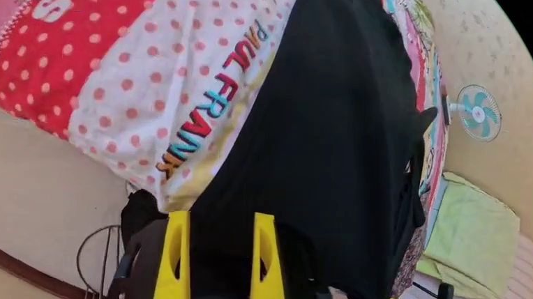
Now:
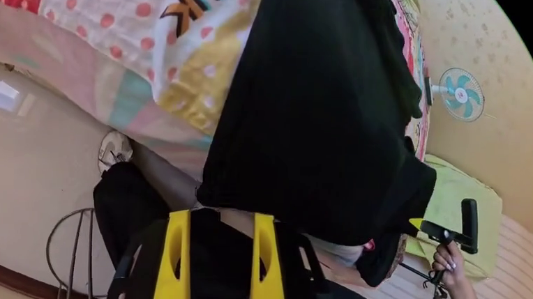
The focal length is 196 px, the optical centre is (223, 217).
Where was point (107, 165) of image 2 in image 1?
[133, 190]
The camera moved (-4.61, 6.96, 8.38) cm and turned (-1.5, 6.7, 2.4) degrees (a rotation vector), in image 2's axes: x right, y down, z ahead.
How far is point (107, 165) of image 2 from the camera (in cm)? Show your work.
In image 1: (133, 190)
Lens distortion: too large to triangulate
Estimated depth ≈ 60.0 cm
